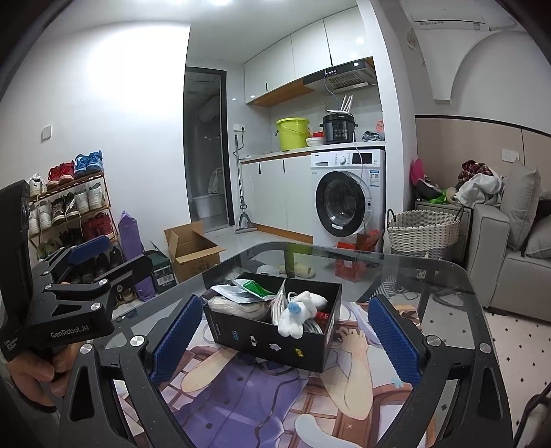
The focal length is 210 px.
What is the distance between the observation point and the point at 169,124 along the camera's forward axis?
1258mm

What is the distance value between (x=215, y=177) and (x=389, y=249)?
2.018 metres

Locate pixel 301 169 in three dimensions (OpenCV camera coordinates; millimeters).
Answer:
(134, -607, 1782)

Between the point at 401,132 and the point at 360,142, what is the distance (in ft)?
1.034

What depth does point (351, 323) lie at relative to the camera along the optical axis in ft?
1.032

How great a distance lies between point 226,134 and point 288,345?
252.4cm

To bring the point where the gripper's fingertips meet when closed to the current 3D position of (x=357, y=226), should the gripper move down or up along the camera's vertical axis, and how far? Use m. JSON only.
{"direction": "up", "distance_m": 0.116}

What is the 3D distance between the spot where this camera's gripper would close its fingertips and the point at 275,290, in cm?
21.6

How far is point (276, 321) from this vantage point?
26.4 centimetres

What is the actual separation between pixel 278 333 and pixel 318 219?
1.494m

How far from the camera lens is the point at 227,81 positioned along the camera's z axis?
2024mm

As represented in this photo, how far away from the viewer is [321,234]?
66.48 inches

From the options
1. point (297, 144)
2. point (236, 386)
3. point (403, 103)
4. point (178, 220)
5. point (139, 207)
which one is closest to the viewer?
point (236, 386)

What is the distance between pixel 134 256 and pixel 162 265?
7.90 inches

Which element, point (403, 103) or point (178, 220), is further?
point (178, 220)

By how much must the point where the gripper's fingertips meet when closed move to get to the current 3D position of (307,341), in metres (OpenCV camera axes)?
(0.022, 0.078, 0.087)

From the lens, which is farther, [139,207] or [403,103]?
[139,207]

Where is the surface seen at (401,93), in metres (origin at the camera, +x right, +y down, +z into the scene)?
(0.787, -0.995, 1.033)

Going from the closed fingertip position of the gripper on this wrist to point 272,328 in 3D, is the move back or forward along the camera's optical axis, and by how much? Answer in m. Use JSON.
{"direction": "forward", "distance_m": 0.099}

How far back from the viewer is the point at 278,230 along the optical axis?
2245 millimetres

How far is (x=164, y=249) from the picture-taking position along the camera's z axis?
143.3cm

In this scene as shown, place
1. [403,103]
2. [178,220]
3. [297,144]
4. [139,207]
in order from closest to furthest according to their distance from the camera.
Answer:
[403,103], [139,207], [178,220], [297,144]

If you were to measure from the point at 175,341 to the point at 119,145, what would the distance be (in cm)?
164.0

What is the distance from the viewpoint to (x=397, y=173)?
1167mm

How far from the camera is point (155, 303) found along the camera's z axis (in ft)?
1.338

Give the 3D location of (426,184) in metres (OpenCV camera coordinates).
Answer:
(0.980, -0.382, 1.206)
